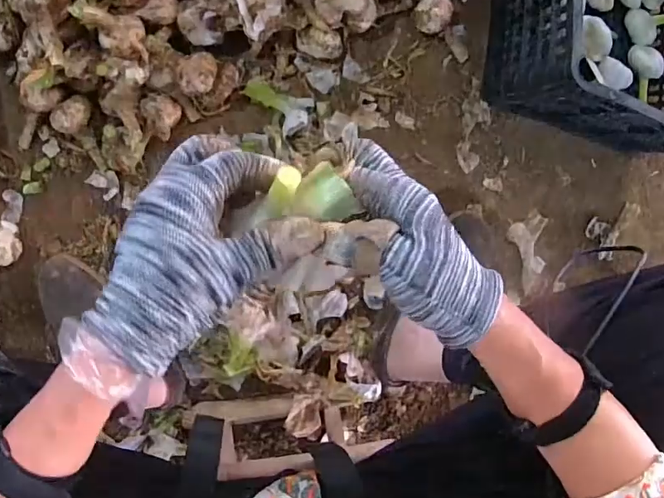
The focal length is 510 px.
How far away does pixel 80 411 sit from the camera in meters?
0.228

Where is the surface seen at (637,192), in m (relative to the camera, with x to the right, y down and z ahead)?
(0.498, -0.087, 0.711)

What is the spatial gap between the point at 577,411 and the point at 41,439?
31.7 cm

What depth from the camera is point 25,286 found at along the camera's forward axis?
60.4 centimetres

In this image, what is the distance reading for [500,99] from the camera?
63.7cm

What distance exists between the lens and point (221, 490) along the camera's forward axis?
51.6 centimetres

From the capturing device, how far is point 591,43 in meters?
0.581

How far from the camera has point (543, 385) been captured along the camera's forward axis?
0.922 ft

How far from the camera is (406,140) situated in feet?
2.129

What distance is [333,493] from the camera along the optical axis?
401 mm

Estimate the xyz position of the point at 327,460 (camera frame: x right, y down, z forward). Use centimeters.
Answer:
(0.2, 19.3, 44.1)

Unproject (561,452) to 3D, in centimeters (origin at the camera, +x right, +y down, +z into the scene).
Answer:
(16.4, 13.7, 30.7)

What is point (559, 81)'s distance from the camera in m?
0.511

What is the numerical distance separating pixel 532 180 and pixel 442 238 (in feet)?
1.618
